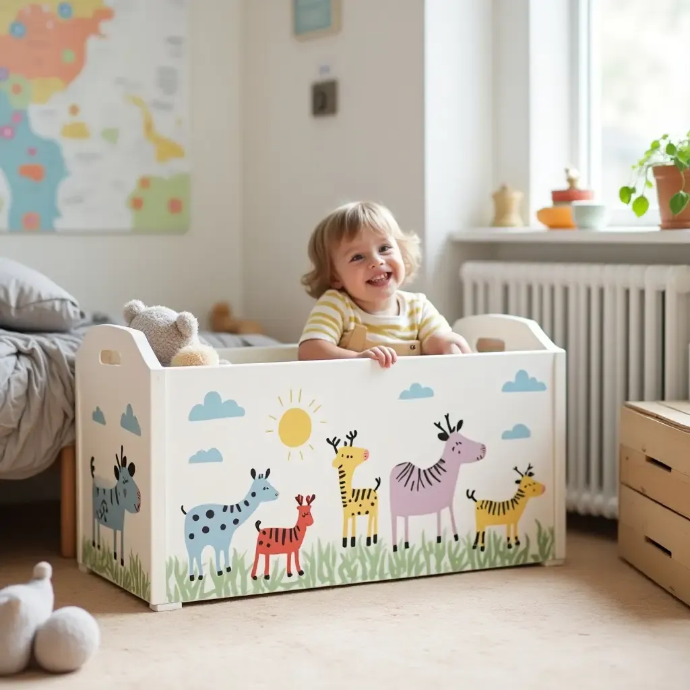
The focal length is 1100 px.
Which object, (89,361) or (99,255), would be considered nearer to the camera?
(89,361)

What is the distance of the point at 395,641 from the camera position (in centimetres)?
187

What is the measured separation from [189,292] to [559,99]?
1224 millimetres

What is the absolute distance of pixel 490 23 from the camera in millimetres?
2953

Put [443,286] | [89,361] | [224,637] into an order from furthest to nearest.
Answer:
[443,286]
[89,361]
[224,637]

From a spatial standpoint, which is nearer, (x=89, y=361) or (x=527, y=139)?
(x=89, y=361)

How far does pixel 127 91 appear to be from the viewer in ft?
10.3

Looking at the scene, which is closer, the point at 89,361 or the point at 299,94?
the point at 89,361

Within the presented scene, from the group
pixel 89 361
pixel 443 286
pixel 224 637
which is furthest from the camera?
pixel 443 286

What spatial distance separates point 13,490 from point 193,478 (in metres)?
1.14

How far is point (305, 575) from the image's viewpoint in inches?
84.2

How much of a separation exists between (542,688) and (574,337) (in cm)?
115

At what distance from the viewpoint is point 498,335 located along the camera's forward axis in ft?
8.39

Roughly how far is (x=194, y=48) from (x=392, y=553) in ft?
5.83

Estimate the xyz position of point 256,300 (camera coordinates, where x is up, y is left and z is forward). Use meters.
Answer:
(0.14, 0.27, 3.38)

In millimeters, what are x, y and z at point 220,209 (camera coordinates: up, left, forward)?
(418, 383, 3379)

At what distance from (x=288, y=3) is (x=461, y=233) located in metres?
0.92

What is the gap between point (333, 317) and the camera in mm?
2340

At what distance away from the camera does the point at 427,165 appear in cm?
281

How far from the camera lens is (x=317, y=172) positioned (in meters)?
3.15

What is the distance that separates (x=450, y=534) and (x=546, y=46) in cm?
139

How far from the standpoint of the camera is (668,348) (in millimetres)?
2426

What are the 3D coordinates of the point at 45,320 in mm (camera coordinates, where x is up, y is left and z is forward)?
(56, 676, 2477)
